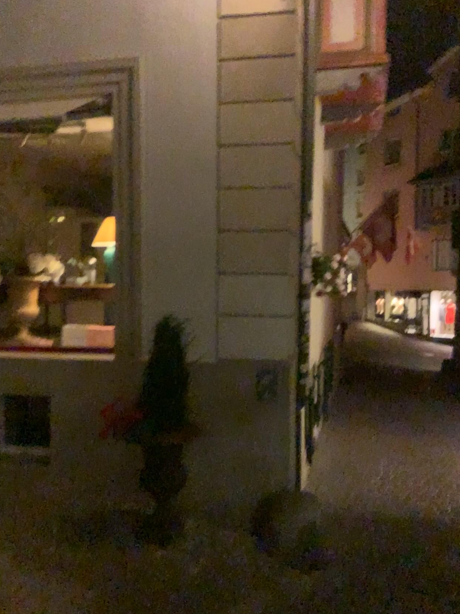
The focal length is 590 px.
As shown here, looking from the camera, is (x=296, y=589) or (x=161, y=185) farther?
(x=161, y=185)

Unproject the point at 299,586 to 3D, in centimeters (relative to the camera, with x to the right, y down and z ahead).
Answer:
(43, 174, 376)

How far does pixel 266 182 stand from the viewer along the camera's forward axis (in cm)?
435

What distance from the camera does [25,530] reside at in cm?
389

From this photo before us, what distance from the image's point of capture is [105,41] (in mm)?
4502

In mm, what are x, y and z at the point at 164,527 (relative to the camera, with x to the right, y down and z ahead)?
(-452, 1513, 4093)

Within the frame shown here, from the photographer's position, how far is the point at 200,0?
14.3 ft

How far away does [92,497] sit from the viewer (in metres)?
4.45

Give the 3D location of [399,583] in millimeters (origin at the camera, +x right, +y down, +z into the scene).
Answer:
(1083, 1771, 3875)

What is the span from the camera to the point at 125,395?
4.62 meters

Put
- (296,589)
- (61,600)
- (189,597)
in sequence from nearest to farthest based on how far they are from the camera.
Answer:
1. (61,600)
2. (189,597)
3. (296,589)

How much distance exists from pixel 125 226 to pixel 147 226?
0.57 feet

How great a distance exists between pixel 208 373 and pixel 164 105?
6.73ft

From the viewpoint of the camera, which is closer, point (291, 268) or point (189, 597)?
point (189, 597)

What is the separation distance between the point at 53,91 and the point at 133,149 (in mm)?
810

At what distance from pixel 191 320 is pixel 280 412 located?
938mm

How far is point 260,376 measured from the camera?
172 inches

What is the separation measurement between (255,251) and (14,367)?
2142 millimetres

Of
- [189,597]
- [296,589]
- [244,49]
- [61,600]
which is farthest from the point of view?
[244,49]

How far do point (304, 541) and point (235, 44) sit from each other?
359cm

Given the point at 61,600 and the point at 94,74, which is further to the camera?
the point at 94,74

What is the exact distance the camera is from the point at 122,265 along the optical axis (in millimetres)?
4559

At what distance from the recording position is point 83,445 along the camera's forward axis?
4654 millimetres
